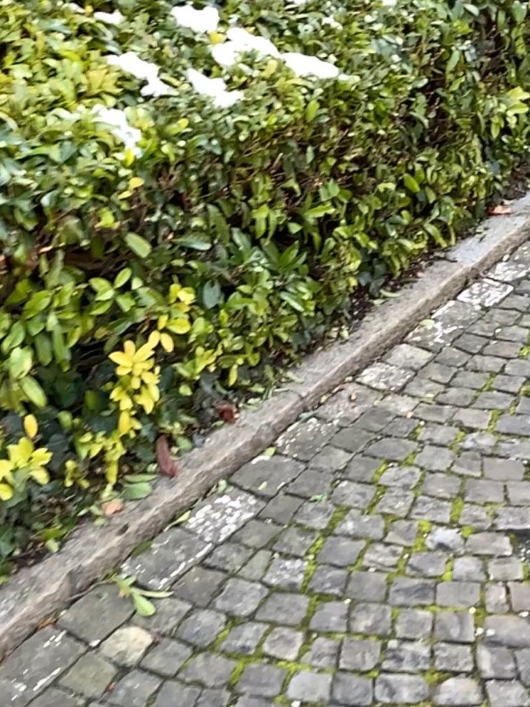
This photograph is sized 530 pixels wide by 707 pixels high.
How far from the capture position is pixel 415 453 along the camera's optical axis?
9.38ft

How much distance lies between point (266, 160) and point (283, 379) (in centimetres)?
61

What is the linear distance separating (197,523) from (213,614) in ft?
1.01

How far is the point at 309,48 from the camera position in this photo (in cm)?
324

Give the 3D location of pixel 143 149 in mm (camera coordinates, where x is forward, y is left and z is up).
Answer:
(2596, 280, 472)

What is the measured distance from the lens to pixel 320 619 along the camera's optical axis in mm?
2313

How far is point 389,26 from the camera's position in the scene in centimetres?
352

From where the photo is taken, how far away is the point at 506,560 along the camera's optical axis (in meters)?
2.45

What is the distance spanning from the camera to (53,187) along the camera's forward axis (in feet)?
7.84

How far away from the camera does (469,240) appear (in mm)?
4048

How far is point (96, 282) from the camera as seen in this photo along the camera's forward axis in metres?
2.49

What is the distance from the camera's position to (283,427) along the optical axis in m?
2.96

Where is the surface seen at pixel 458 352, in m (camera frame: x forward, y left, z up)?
(3.33, -0.57, 0.00)

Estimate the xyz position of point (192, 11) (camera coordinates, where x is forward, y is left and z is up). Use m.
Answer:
(3.10, 0.20, 0.95)
